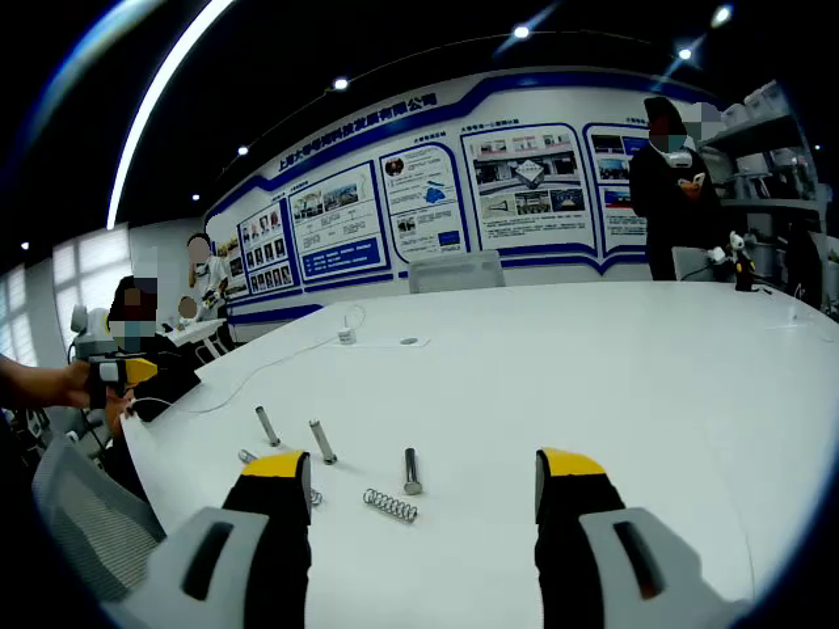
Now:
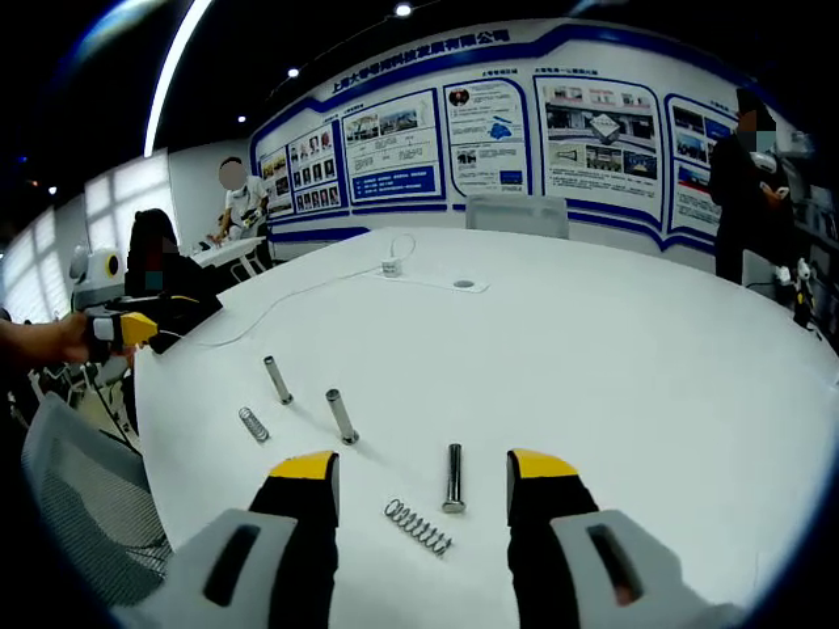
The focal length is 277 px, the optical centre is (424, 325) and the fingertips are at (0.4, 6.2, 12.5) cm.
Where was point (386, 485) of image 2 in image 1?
[361, 485]
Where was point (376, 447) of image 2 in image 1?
[352, 463]
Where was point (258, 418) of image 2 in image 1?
[254, 458]
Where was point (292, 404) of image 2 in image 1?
[281, 446]
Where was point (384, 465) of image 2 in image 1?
[359, 474]
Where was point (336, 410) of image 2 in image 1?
[318, 436]
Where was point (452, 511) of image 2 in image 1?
[413, 493]
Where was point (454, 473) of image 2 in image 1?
[409, 468]
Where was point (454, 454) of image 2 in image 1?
[409, 455]
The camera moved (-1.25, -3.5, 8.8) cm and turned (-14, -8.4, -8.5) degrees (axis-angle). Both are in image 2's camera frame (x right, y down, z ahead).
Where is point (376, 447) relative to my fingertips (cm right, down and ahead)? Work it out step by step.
In image 1: (352, 463)
Lens distortion: too large to triangulate
Depth ≈ 22.3 cm
Right of the camera ≈ -4.1 cm
Down from the camera ≈ 10.7 cm
Offset = (right, down, depth) − fingertips = (-4.1, 10.7, 22.3) − (0.4, 6.2, 12.5) = (-4.5, 4.5, 9.8) cm
Between the fingers? no
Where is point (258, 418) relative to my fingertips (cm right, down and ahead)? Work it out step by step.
In image 1: (254, 458)
Lens distortion: too large to triangulate
Depth ≈ 25.4 cm
Right of the camera ≈ -18.3 cm
Down from the camera ≈ 10.3 cm
Offset = (right, down, depth) − fingertips = (-18.3, 10.3, 25.4) − (0.4, 6.2, 12.5) = (-18.7, 4.1, 12.9) cm
Between the fingers? no
